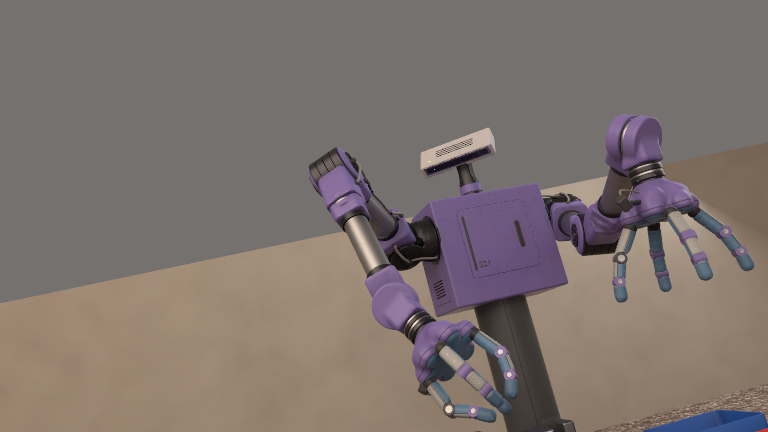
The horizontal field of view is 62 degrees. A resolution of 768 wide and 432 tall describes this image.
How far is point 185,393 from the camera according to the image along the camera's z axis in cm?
293.4

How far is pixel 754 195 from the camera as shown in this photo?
350.6 centimetres

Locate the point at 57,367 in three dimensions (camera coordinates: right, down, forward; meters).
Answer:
(-1.473, 0.684, 2.903)

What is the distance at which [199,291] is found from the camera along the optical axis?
3.056 m

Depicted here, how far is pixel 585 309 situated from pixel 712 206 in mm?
943

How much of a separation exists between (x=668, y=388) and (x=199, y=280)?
235.5cm

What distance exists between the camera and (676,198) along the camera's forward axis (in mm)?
1110

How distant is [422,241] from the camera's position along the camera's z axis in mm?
1730

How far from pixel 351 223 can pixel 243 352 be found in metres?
1.891

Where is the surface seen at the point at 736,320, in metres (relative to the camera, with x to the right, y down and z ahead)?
(1.815, 0.538, 3.312)

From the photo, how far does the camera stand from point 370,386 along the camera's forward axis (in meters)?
3.030

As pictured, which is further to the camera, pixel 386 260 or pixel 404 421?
pixel 404 421

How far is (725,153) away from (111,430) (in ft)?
11.250

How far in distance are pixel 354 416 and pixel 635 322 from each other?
148.5 cm

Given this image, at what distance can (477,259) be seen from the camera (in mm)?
1739

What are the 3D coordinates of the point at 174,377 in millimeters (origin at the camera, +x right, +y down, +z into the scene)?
(-959, 740, 2946)

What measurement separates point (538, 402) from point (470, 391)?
1.413 m

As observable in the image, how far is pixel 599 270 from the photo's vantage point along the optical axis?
330.0cm

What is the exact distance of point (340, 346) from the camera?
306.2 cm

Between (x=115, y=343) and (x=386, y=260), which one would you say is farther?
(x=115, y=343)

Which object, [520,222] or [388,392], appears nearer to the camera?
[520,222]

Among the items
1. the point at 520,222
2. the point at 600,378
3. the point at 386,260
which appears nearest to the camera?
the point at 386,260

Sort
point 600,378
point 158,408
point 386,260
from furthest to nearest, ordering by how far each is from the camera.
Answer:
point 600,378 → point 158,408 → point 386,260
